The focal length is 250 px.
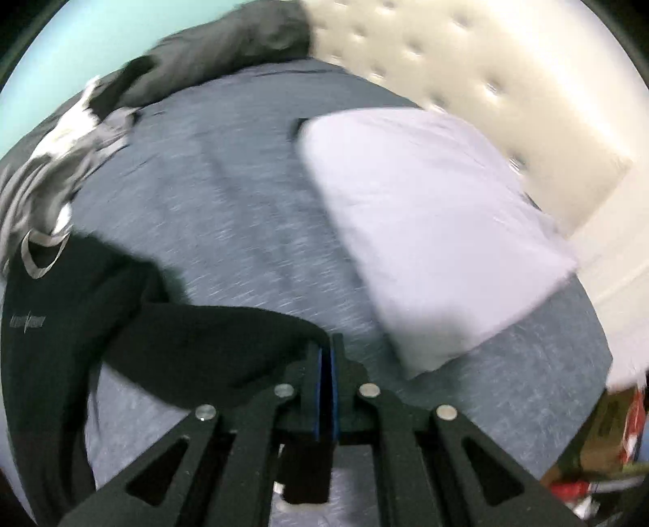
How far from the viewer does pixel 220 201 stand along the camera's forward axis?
30.4cm

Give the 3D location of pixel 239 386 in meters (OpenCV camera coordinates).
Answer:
(-0.063, 0.084, 0.171)

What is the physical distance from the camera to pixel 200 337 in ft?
0.597

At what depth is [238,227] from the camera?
0.280 metres

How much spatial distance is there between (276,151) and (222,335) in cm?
29.9

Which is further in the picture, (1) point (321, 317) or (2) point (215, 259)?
(2) point (215, 259)

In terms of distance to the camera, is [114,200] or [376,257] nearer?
[376,257]

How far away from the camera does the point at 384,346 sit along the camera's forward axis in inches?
8.14

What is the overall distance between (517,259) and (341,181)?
7.80 inches

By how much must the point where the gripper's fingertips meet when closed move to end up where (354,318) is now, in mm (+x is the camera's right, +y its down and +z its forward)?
(27, 0, 91)

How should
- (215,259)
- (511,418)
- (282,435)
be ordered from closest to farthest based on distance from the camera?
(282,435)
(511,418)
(215,259)

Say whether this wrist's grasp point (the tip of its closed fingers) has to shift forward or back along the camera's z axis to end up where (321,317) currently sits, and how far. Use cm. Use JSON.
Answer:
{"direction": "forward", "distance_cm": 9.2}

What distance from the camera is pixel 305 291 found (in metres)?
0.235

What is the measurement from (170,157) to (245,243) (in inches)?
11.50

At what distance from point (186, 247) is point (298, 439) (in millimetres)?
273

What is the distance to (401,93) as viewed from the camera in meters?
0.425

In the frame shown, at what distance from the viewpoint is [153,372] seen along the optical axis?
0.177m

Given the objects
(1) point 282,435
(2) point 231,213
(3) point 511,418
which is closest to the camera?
(1) point 282,435

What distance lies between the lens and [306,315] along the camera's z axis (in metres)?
0.223

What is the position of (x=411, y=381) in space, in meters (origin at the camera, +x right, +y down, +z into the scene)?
(0.076, 0.089, 0.190)

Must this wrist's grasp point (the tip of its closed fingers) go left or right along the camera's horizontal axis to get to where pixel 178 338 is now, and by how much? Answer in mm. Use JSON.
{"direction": "left", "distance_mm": 125}

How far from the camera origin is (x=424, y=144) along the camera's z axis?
0.839ft

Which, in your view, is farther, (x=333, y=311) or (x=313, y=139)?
(x=313, y=139)

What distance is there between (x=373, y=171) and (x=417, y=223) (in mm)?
75

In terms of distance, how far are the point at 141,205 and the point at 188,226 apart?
0.126 m

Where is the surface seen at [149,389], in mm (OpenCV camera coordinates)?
(-165, 107, 177)

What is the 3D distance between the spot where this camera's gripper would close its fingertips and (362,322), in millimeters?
95
